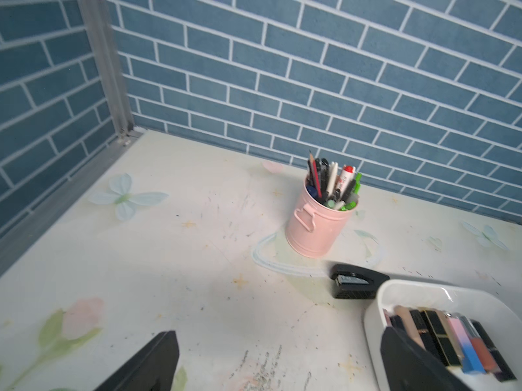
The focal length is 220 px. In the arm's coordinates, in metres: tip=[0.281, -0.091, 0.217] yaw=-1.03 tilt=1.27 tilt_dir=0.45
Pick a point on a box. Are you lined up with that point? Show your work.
Box: pixel (413, 288)
Where the gripper would land, going straight down: below the image
Gap right in the image ≈ 0.246 m
Gap up in the image ≈ 0.120 m
Image right, in the arm's axes = (cos(yaw), sin(yaw)) = (cos(-1.03), sin(-1.03)) = (0.515, -0.857)
Image up, in the arm's axes = (-sin(yaw), cos(yaw)) = (0.857, 0.515)
Move = gap right × image right + gap up × image up = 0.246 × (0.515, -0.857) + 0.120 × (0.857, 0.515) = (0.230, -0.149) m
Goal = tip + move = (0.281, -0.091) + (0.230, -0.149) = (0.511, -0.240) m
Distance to move = √(0.230² + (-0.149)²) = 0.274 m
Lined up (within 0.02 m)? 0.274 ≥ 0.02, so no
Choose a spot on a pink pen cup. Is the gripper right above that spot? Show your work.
Pink pen cup: pixel (314, 226)
Where the gripper would land, going straight down: below the image
Gap right in the image ≈ 0.094 m
Gap up in the image ≈ 0.190 m
Image right, in the arm's axes = (cos(yaw), sin(yaw)) = (cos(-1.03), sin(-1.03)) = (0.515, -0.857)
Image up, in the arm's axes = (-sin(yaw), cos(yaw)) = (0.857, 0.515)
Move = gap right × image right + gap up × image up = 0.094 × (0.515, -0.857) + 0.190 × (0.857, 0.515) = (0.211, 0.017) m
Goal = tip + move = (0.281, -0.091) + (0.211, 0.017) = (0.492, -0.074) m
Distance to move = √(0.211² + 0.017²) = 0.212 m
Lined up (within 0.02 m)? 0.212 ≥ 0.02, so no
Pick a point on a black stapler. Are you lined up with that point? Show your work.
Black stapler: pixel (355, 281)
Where the gripper would land, going straight down: below the image
Gap right in the image ≈ 0.181 m
Gap up in the image ≈ 0.143 m
Image right, in the arm's axes = (cos(yaw), sin(yaw)) = (cos(-1.03), sin(-1.03)) = (0.515, -0.857)
Image up, in the arm's axes = (-sin(yaw), cos(yaw)) = (0.857, 0.515)
Move = gap right × image right + gap up × image up = 0.181 × (0.515, -0.857) + 0.143 × (0.857, 0.515) = (0.216, -0.081) m
Goal = tip + move = (0.281, -0.091) + (0.216, -0.081) = (0.497, -0.172) m
Distance to move = √(0.216² + (-0.081)²) = 0.231 m
Lined up (within 0.02 m)? 0.231 ≥ 0.02, so no
